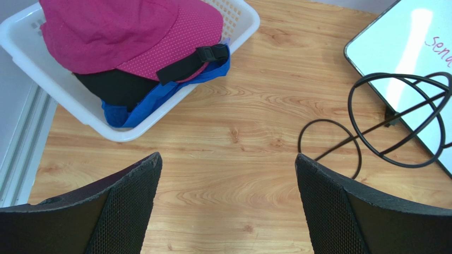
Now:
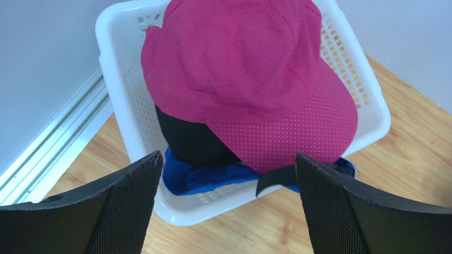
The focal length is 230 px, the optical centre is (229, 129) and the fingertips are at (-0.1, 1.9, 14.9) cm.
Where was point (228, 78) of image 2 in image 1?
[104, 21]
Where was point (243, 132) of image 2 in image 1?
[143, 59]
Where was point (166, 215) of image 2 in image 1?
[116, 137]
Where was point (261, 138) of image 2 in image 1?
[158, 58]
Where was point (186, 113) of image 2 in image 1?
[96, 65]
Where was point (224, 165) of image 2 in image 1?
[147, 93]
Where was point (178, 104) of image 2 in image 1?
[85, 59]
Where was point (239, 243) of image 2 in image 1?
[201, 156]
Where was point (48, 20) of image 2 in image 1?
out of view
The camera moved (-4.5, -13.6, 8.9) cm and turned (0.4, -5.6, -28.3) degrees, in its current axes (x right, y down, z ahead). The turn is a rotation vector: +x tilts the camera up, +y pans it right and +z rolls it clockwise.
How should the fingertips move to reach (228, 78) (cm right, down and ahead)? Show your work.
Match in image 1: (104, 21)
Lens distortion: small
Corrected for the turn = (104, 21) rotated by (-0.4, 5.6, 28.3) degrees = (193, -13)
Disparity in y = -13 - 78 = -91 px
Pixels from centre = -13 - 129 = -142 px
Depth = (focal length * move down - pixels from centre * move ahead) / disparity = (230 * (-13.6) - (-142) * 8.9) / (-91) = (-3128 - (-1263.8)) / (-91) = -1864.2 / (-91) = 20.5 cm
Right of the camera = (x - centre x) * depth / focal length = (228 - 229) * 20.5 / 230 = -0.1 cm
Down from the camera = (y - centre y) * depth / focal length = (78 - 129) * 20.5 / 230 = -4.5 cm
From the fingertips = (right, down, depth) - fingertips = (-0.1, -4.5, 20.5) - (-0.1, 1.9, 14.9) = (0.0, -6.4, 5.6) cm
Between the fingers? no
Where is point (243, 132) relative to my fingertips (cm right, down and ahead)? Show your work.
Match in image 1: (143, 59)
Lens distortion: small
Corrected for the turn = (143, 59) rotated by (-0.4, 5.6, 28.3) degrees = (209, 36)
Disparity in y = 36 - 132 = -96 px
Pixels from centre = 36 - 129 = -93 px
Depth = (focal length * move down - pixels from centre * move ahead) / disparity = (230 * (-13.6) - (-93) * 8.9) / (-96) = (-3128 - (-827.7)) / (-96) = -2300.3 / (-96) = 24.0 cm
Right of the camera = (x - centre x) * depth / focal length = (243 - 229) * 24.0 / 230 = 1.5 cm
Down from the camera = (y - centre y) * depth / focal length = (132 - 129) * 24.0 / 230 = 0.3 cm
From the fingertips = (right, down, depth) - fingertips = (1.5, 0.3, 24.0) - (-0.1, 1.9, 14.9) = (1.6, -1.6, 9.1) cm
Between the fingers? no
